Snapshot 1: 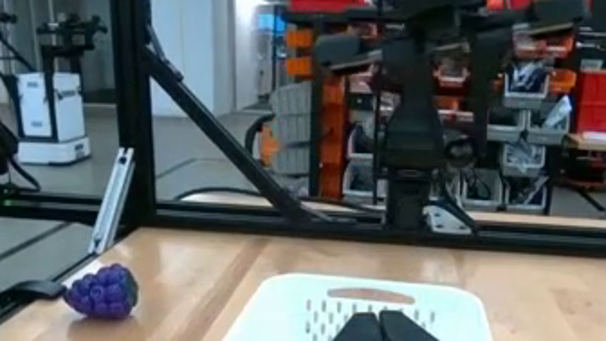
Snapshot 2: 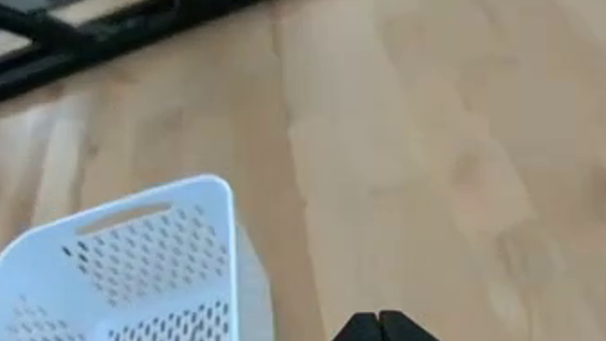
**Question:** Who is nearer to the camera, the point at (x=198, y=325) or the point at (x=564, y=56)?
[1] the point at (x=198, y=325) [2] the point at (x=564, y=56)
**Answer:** [1] the point at (x=198, y=325)

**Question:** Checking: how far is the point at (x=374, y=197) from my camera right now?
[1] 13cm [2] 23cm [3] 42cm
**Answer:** [3] 42cm

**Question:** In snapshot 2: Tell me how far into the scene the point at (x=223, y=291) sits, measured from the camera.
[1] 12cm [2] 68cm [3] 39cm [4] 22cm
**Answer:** [3] 39cm

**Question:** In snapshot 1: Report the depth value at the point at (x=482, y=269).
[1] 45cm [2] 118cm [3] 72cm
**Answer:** [3] 72cm

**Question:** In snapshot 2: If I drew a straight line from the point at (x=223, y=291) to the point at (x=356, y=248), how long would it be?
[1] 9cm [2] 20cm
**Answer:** [1] 9cm

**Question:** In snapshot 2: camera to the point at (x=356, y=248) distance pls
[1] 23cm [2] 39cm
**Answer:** [2] 39cm

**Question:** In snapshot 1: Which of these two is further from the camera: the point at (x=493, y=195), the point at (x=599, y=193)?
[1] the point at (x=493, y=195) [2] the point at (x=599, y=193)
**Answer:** [2] the point at (x=599, y=193)

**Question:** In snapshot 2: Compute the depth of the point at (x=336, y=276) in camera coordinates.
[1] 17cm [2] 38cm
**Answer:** [2] 38cm

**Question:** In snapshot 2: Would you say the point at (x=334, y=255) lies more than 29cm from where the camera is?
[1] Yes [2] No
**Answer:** [1] Yes

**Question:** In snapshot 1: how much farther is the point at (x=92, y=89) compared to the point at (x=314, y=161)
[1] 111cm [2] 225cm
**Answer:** [2] 225cm

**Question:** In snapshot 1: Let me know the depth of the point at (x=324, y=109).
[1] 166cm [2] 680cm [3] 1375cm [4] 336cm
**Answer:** [4] 336cm

